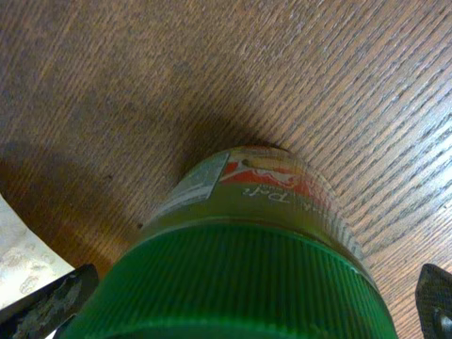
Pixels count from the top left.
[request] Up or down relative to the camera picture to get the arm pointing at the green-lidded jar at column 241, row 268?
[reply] up
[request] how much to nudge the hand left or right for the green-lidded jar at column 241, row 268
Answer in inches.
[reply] 0.1 inches to the left
